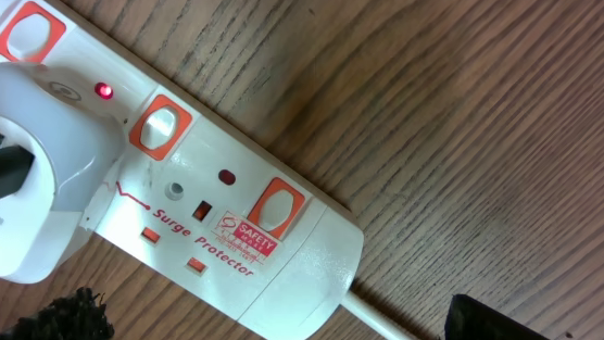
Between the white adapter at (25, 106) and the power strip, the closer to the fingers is the power strip.
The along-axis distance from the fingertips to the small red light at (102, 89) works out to 0.058 m.
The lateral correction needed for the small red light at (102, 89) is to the left.
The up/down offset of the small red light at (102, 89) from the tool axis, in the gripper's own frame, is 0.049 m up.
